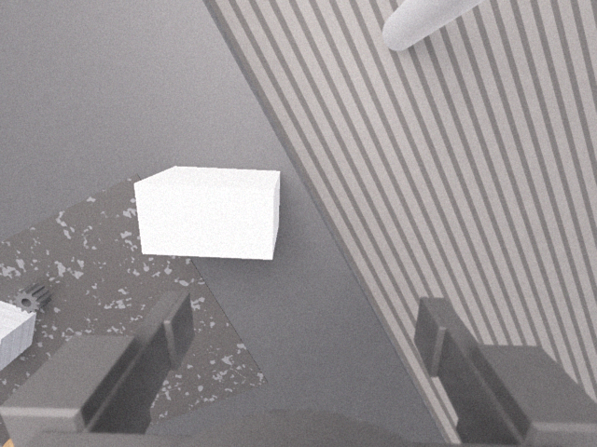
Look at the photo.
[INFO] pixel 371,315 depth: 13.2 in.
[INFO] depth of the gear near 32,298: 12.2 in.
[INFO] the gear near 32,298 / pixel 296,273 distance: 10.1 in.
